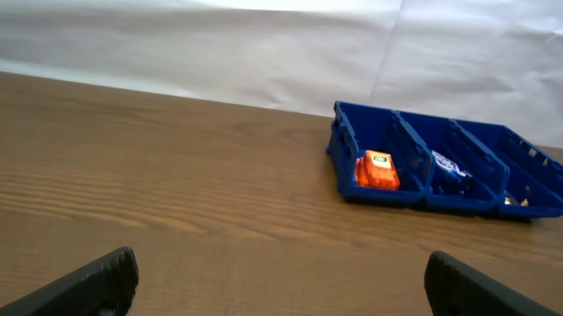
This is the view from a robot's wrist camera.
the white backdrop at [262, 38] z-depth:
539 mm.
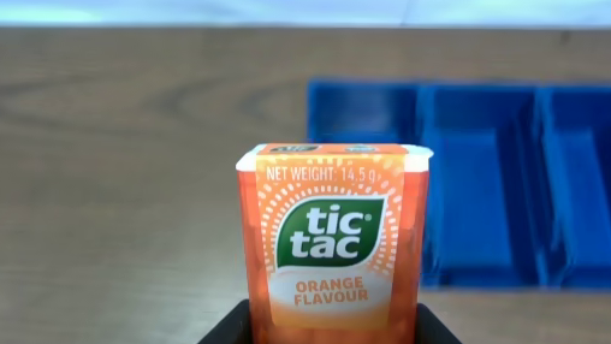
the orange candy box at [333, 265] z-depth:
78 mm.
